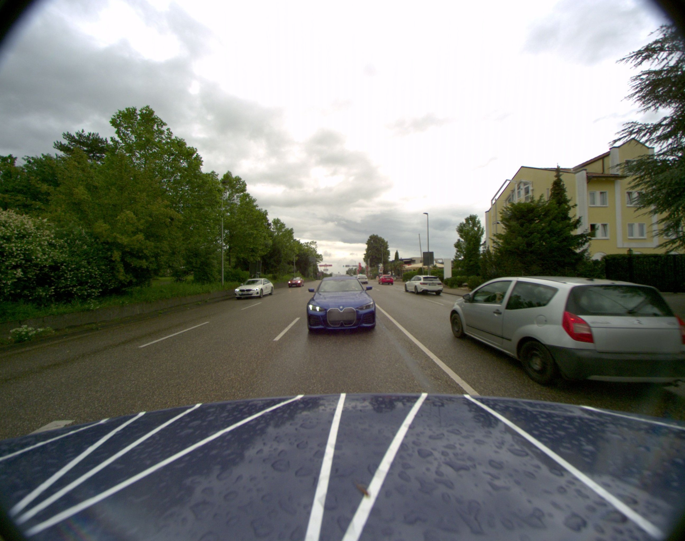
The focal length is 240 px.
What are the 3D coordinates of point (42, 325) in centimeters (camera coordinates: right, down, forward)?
(-876, 150, 699)

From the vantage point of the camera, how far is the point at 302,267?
65.7 meters

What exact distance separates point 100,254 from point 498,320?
12.7m

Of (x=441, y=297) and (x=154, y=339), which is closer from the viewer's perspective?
(x=154, y=339)

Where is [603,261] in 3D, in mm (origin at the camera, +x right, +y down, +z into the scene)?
(15876, -717, 14705)

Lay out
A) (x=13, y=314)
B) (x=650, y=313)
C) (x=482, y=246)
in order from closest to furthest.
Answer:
(x=650, y=313) < (x=13, y=314) < (x=482, y=246)

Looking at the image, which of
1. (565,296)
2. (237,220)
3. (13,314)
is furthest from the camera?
(237,220)

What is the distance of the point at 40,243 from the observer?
725cm

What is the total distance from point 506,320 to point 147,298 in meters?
13.8

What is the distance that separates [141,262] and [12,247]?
3395mm

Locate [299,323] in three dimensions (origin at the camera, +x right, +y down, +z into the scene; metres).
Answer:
(-1.55, 1.73, 8.32)

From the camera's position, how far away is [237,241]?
2317 cm

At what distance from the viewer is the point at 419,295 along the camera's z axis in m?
17.2

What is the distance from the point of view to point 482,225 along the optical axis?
4089cm

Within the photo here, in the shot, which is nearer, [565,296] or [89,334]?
[565,296]

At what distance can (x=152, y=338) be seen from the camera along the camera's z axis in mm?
7015

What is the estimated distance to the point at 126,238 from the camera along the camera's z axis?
9.76m

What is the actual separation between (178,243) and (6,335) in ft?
21.7

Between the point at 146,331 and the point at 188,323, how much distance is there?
1.35 metres

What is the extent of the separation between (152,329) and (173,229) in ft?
17.8

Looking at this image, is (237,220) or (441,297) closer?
(441,297)

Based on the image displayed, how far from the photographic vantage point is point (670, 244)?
9.90 m

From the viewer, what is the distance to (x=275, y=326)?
313 inches
